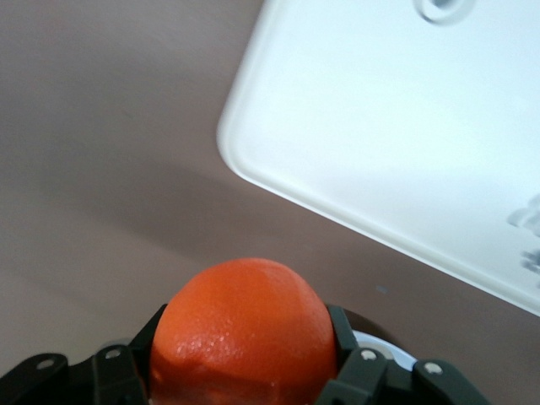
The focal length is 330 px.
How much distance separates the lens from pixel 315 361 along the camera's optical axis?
0.352 feet

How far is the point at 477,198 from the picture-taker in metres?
0.249

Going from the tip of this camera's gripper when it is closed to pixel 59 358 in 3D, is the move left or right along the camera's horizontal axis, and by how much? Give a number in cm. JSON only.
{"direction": "left", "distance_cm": 6.1}

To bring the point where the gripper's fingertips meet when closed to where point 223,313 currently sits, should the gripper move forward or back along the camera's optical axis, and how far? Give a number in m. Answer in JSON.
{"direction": "back", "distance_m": 0.054}

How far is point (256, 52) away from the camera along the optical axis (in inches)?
9.59

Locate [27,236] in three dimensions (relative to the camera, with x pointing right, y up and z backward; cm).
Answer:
(-24.6, -3.1, -32.5)

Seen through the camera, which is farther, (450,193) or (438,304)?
(438,304)

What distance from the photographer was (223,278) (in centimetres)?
12.4

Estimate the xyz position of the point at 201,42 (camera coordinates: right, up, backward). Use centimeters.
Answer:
(-5.5, 12.6, -25.0)

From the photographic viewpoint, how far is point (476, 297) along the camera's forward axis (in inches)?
10.72

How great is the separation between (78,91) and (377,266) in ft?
0.966

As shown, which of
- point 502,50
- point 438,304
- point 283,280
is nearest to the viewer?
point 283,280

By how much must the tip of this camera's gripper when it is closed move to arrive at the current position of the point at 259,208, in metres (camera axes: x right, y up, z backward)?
(-0.001, 0.060, -0.116)

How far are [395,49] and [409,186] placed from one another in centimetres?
10.0

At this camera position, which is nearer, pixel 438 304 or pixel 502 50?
pixel 502 50

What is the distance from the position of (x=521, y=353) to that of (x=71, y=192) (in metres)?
0.427

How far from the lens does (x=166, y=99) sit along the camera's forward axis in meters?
0.266

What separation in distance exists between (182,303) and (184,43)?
0.212 metres

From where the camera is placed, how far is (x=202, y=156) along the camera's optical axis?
27.5 centimetres

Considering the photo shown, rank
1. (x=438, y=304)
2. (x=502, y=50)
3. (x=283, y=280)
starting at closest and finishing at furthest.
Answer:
(x=283, y=280) < (x=502, y=50) < (x=438, y=304)

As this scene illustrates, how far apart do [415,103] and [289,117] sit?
9.3 cm

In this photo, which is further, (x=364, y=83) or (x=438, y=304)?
(x=438, y=304)

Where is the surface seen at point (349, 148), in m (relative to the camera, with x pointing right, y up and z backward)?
(0.059, 0.045, -0.252)

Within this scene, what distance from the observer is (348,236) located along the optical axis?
275 millimetres

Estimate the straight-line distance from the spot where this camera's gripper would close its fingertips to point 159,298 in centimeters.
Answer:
18.9

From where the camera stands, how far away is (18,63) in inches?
10.89

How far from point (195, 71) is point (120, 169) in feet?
0.360
